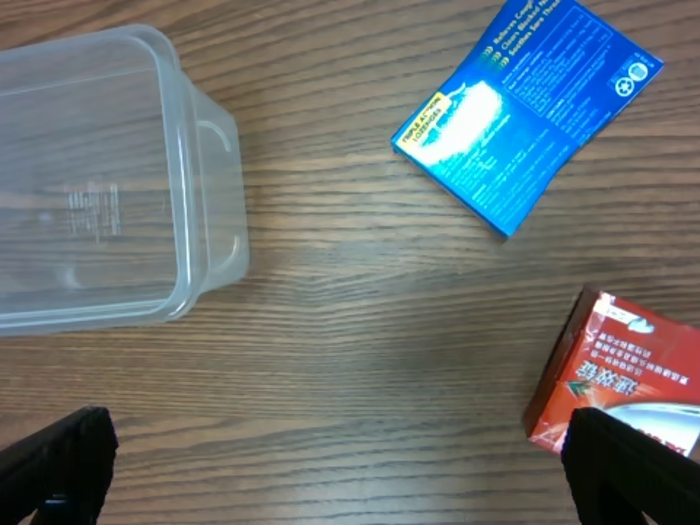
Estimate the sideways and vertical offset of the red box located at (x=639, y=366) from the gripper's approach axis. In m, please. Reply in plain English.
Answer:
Aligning the claw with the red box located at (x=639, y=366) in the gripper's own frame takes 0.149 m to the right and 0.071 m down.
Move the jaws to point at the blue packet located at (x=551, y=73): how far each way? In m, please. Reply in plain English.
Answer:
The end effector points straight at the blue packet after shifting 0.108 m to the right and 0.059 m up.
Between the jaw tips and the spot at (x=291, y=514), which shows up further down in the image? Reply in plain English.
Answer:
In the image, the spot at (x=291, y=514) appears further down.
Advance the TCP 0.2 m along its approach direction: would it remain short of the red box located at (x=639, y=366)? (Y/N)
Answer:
N
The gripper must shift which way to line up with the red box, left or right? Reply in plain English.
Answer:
With the gripper as reference, the red box sits to the right.
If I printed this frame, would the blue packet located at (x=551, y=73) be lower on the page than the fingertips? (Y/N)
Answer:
N.
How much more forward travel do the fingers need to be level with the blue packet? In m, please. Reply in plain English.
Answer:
For the fingertips to be even with the blue packet, the arm must advance 0.182 m.
